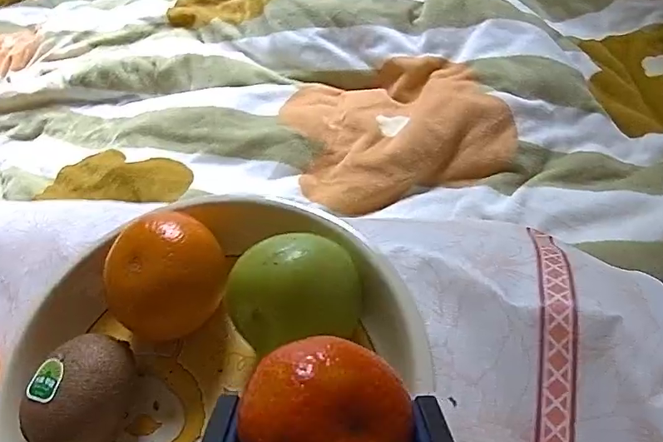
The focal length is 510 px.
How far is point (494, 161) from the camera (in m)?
0.501
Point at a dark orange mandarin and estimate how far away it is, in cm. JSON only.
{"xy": [324, 413], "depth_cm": 9.6}
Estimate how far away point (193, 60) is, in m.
0.696
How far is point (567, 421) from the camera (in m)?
0.186
